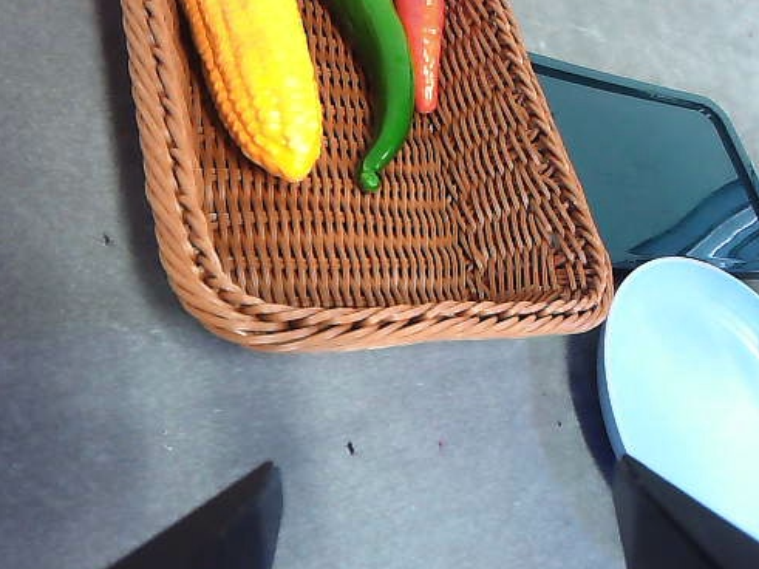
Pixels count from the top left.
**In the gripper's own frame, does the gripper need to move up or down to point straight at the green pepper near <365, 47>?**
To aim directly at the green pepper near <365, 47>, the end effector must shift, in its own frame, up.

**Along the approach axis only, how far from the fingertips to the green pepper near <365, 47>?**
Approximately 0.282 m.

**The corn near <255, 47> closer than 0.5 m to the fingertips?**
Yes

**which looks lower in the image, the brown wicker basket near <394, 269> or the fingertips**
In the image, the fingertips appear lower than the brown wicker basket near <394, 269>.

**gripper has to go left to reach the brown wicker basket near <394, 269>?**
Yes

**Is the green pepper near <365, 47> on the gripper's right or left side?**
The green pepper near <365, 47>? left.

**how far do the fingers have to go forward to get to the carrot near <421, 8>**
Around 0.295 m to go.

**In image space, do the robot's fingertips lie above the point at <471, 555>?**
Yes.

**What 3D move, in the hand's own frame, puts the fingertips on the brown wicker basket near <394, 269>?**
Go 0.027 m left, 0.026 m down and 0.208 m forward.

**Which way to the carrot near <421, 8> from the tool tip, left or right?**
Left, that's it.

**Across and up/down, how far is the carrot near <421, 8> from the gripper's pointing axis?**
To center the carrot near <421, 8> on the tool axis, the gripper moves 0.017 m left and 0.090 m up.

